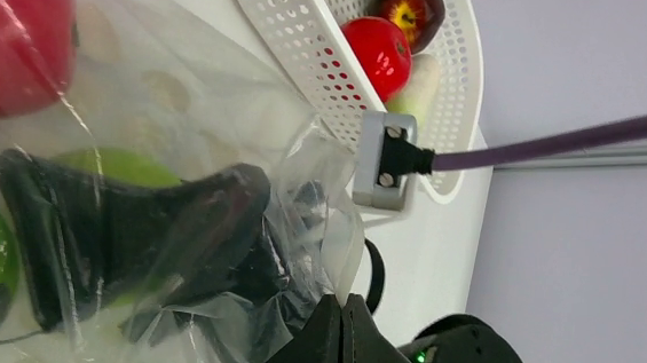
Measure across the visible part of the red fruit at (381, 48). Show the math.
True size: about 6.8 cm
Edge pixels: (364, 17), (403, 86)
Size in the image = sqrt((403 - 364)^2 + (86 - 17)^2) = 79 px
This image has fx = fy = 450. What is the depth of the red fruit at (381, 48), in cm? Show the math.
Distance = focal length * true size / size in the image = 450 * 6.8 / 79 = 38.7 cm
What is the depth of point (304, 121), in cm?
39.6
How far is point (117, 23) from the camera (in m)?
0.263
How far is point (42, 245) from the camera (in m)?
0.176
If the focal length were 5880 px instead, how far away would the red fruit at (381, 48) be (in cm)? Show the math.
Distance = focal length * true size / size in the image = 5880 * 6.8 / 79 = 506.1 cm
